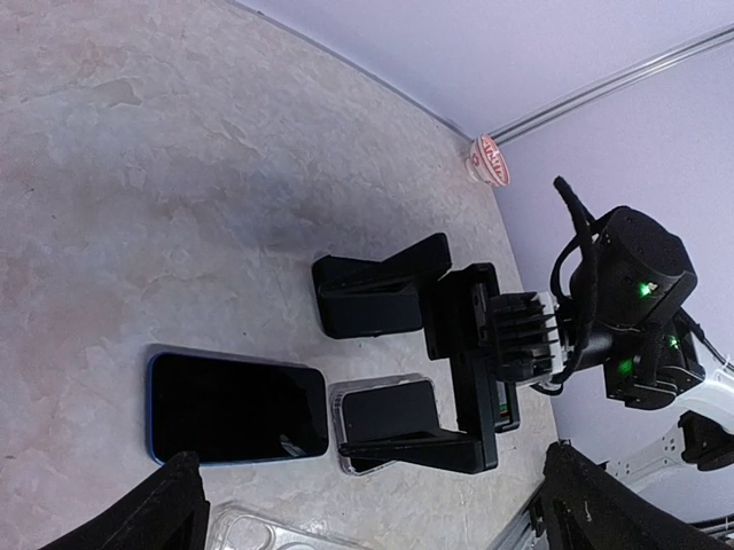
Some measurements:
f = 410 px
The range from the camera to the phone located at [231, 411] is 24.9 cm.
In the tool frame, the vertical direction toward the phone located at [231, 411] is down.
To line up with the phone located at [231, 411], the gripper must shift left.
